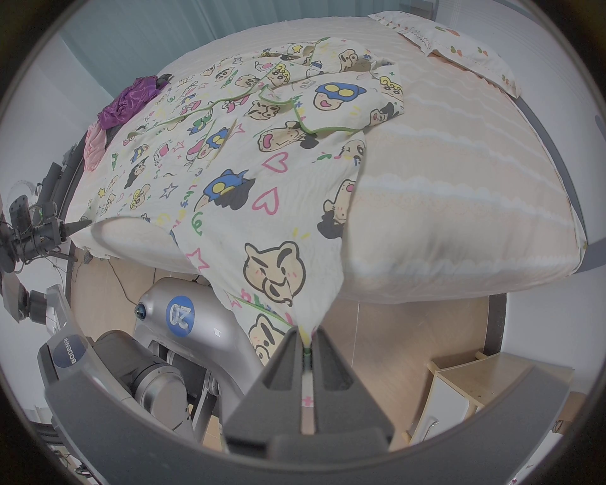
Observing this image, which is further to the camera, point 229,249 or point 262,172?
point 262,172

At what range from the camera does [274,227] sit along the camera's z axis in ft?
0.327

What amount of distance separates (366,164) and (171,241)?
22.3 centimetres

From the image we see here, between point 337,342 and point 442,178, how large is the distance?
0.522m

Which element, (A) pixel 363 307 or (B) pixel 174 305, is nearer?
(B) pixel 174 305

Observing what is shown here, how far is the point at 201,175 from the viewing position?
15.1 centimetres

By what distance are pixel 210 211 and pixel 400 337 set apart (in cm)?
62.2

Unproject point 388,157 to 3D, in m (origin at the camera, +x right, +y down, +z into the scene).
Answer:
(0.083, -0.082, 0.135)

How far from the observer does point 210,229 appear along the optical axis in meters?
0.109

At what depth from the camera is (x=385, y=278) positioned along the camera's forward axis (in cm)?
13.2

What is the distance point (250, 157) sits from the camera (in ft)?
0.470

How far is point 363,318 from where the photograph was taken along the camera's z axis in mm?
484

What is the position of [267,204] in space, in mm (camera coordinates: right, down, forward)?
(-24, -26, 108)

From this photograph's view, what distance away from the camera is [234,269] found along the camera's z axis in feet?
0.320

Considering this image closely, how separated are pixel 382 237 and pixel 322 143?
97mm

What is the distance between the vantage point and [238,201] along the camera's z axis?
11.5 cm

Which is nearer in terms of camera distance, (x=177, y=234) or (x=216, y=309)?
(x=177, y=234)

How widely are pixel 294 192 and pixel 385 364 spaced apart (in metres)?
0.618

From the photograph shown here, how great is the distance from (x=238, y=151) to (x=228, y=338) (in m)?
0.354

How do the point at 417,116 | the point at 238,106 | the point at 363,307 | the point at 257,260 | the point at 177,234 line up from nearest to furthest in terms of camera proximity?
the point at 257,260 → the point at 177,234 → the point at 417,116 → the point at 238,106 → the point at 363,307

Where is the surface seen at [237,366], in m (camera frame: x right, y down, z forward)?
(-0.134, 0.257, 0.277)

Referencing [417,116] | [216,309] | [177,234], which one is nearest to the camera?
[177,234]

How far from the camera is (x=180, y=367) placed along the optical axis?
265 mm
